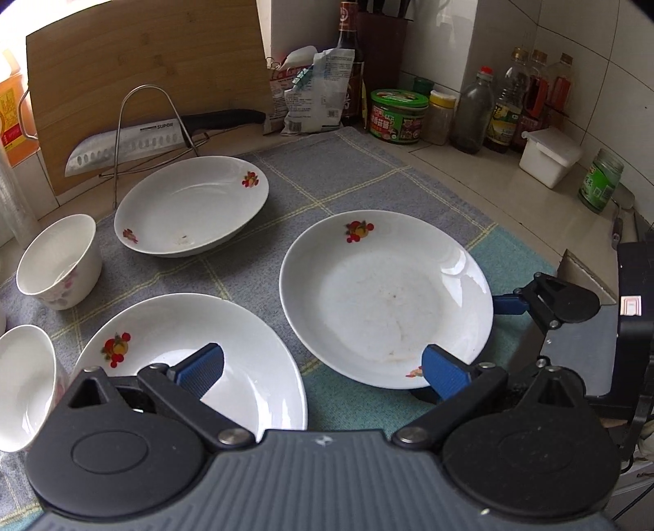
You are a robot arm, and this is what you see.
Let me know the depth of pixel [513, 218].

About 38.0 centimetres.

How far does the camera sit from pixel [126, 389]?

About 8.0 centimetres.

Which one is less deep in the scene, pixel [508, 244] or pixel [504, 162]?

Pixel [508, 244].

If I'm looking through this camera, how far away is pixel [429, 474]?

About 4.6 centimetres.

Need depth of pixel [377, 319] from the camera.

About 25.1 centimetres.

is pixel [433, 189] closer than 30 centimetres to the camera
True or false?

False.

